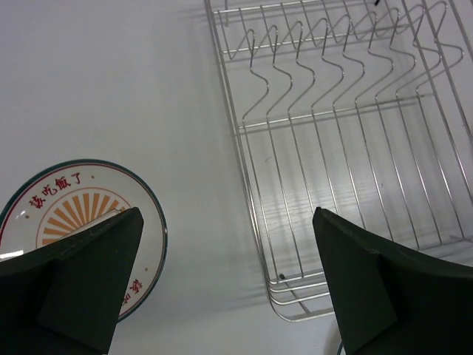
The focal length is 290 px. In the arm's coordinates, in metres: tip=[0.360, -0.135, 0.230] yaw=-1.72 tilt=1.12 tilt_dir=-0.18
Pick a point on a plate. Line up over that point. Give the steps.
Plate: pixel (72, 195)
Spot straight below the gripper: (222, 236)
Error right in the image ≈ -0.185 m
Error up in the image ≈ 0.049 m
Image right, in the arm's axes = (cos(yaw), sin(yaw)) = (cos(-1.72), sin(-1.72)) = (-0.149, -0.989)
Image up, in the arm's axes = (-sin(yaw), cos(yaw)) = (0.989, -0.149)
Move = error right * image right + error up * image up = -0.185 * (-0.149, -0.989) + 0.049 * (0.989, -0.149) = (0.076, 0.176) m
New position = tip + move = (0.360, -0.135) + (0.076, 0.176) = (0.436, 0.041) m
Distance to move = sqrt(0.076^2 + 0.176^2) = 0.192 m
Lined up before moving (within 0.02 m)? 0.192 >= 0.02, so no
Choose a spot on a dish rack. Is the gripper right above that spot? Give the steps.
Dish rack: pixel (347, 92)
Spot straight below the gripper: (222, 236)
Error right in the image ≈ 0.176 m
Error up in the image ≈ 0.198 m
Image right, in the arm's axes = (cos(yaw), sin(yaw)) = (cos(-1.72), sin(-1.72)) = (-0.149, -0.989)
Image up, in the arm's axes = (-sin(yaw), cos(yaw)) = (0.989, -0.149)
Move = error right * image right + error up * image up = 0.176 * (-0.149, -0.989) + 0.198 * (0.989, -0.149) = (0.170, -0.204) m
New position = tip + move = (0.360, -0.135) + (0.170, -0.204) = (0.530, -0.339) m
Distance to move = sqrt(0.170^2 + (-0.204)^2) = 0.266 m
Lined up (within 0.02 m)? 0.266 >= 0.02, so no
